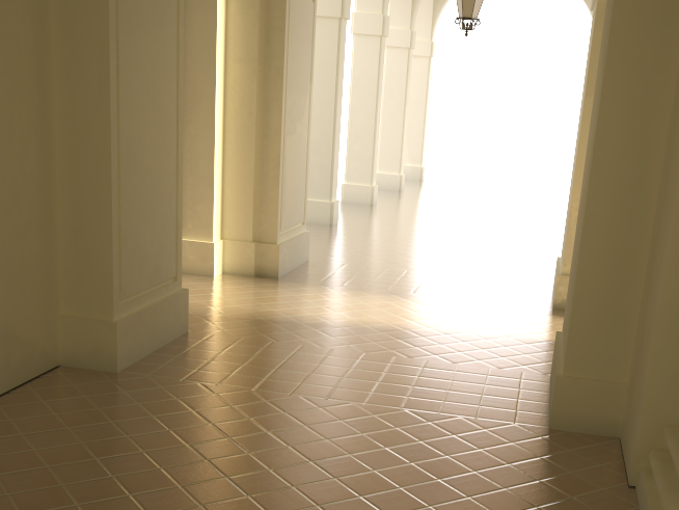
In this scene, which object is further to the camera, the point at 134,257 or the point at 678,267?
the point at 134,257

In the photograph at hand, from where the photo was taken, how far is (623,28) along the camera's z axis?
247 inches

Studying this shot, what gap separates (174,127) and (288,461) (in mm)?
3719

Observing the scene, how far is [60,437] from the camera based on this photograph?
6.04 m

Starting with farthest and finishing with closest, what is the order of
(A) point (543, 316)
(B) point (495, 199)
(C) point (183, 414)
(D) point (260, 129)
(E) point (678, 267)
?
(B) point (495, 199) > (D) point (260, 129) > (A) point (543, 316) > (C) point (183, 414) > (E) point (678, 267)

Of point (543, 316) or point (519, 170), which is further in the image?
point (519, 170)

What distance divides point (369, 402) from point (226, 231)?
17.1 ft

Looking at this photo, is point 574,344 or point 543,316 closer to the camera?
point 574,344

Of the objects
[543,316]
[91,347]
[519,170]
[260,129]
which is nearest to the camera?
[91,347]

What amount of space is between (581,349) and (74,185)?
411 cm

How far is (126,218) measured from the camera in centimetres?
759

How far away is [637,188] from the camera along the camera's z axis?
6397 millimetres

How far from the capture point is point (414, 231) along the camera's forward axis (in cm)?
1706

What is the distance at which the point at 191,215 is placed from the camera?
11591mm

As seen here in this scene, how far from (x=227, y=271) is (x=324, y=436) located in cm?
581

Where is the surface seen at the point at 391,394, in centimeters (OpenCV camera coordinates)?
(43, 114, 736)

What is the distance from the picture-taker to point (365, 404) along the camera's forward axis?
23.2 ft

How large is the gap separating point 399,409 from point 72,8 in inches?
151

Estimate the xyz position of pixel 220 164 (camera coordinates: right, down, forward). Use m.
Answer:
(-1.45, -1.09, 11.63)

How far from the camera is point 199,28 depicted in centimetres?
1122

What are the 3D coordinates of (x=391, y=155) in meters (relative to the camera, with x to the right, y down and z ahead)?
(1.39, -2.56, 24.29)

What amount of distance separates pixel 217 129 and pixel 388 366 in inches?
178

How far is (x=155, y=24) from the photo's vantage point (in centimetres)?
788
